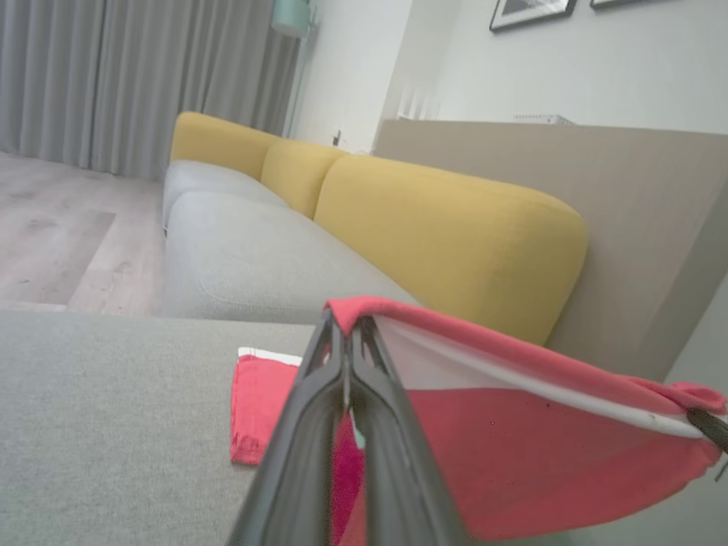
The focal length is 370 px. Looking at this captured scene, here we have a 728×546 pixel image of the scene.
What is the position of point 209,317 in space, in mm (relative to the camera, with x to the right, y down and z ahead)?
(-268, 77, 627)

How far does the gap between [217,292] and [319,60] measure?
286.1 centimetres

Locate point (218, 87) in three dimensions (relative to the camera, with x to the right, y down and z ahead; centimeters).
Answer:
(-129.7, -165.1, 326.0)

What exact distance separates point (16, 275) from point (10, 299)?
0.577ft

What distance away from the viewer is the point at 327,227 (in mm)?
1608

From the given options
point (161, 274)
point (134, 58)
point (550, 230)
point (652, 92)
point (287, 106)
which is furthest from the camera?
point (287, 106)

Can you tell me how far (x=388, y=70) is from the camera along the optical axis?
77.66 inches

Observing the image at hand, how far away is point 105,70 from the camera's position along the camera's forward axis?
2.858 metres

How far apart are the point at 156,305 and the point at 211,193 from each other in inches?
19.33

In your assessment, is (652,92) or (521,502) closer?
(521,502)

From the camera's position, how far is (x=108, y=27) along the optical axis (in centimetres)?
277.7

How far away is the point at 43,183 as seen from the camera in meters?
2.192

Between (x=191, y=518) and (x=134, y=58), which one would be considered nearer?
(x=191, y=518)

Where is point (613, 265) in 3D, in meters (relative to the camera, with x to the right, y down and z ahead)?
(0.595, -0.017, 0.907)

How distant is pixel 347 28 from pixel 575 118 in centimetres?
183.6

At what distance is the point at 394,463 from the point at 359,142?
2.243 metres

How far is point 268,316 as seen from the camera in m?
0.660

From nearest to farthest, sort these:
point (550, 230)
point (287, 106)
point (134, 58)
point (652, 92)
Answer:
point (550, 230) < point (652, 92) < point (134, 58) < point (287, 106)

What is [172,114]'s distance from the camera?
3171 mm

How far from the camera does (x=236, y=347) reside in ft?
1.348

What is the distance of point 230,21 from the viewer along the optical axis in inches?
123.58

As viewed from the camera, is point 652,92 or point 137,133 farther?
point 137,133

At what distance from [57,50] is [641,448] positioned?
3.973 meters
